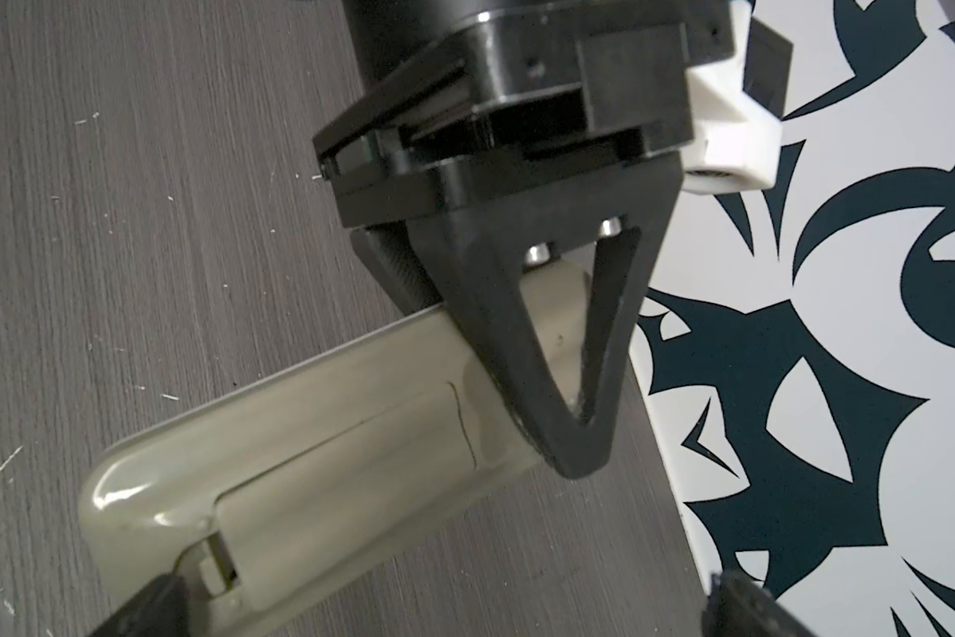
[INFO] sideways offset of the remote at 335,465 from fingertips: 2.4 cm to the left
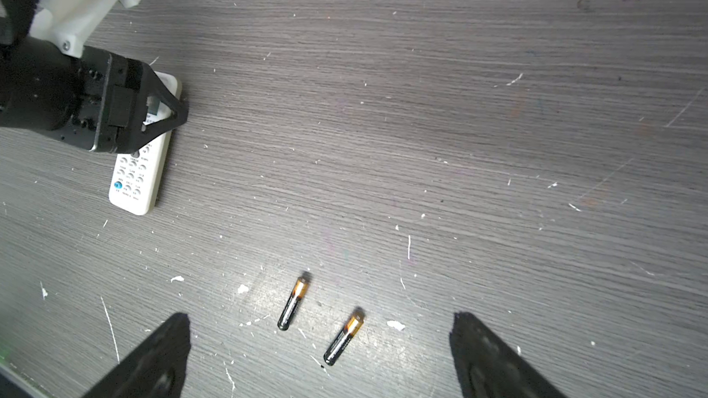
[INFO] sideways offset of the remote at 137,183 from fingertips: 18.5 cm to the left
